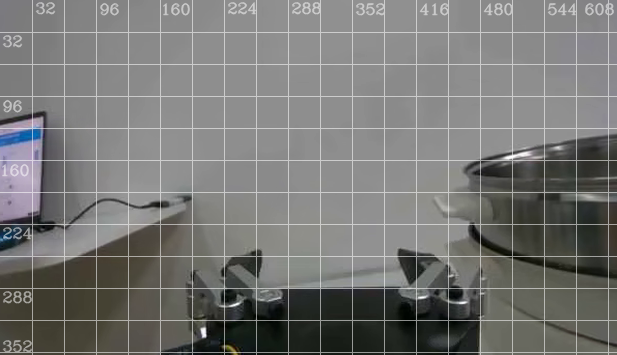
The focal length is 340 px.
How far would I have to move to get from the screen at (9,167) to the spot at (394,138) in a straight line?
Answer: 80.3 cm
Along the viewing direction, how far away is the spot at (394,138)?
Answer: 66.6 cm
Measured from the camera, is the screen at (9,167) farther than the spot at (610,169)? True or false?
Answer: true
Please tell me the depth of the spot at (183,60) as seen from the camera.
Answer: 69.8 cm
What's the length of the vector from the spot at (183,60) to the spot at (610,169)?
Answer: 73.3 cm
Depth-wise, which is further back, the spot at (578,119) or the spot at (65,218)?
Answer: the spot at (65,218)
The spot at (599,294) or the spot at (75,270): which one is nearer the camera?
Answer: the spot at (599,294)
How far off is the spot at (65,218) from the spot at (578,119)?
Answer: 108.3 cm
